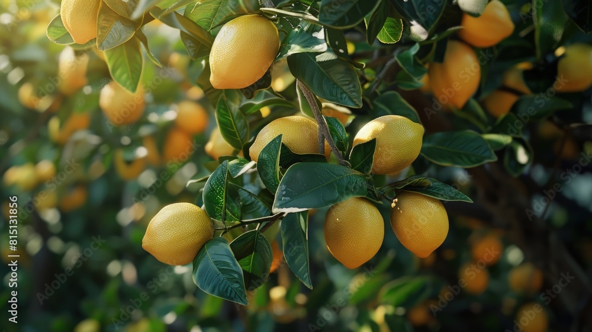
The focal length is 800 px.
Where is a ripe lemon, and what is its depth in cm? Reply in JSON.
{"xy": [290, 137], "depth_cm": 92.7}
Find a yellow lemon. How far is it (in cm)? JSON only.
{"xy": [392, 142], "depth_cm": 90.6}
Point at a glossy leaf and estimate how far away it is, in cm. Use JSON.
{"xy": [318, 186], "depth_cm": 81.4}
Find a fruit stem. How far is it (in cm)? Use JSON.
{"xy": [321, 125], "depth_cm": 88.2}
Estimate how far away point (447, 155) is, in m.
1.101
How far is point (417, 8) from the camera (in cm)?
86.8
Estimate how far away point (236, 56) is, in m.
0.855
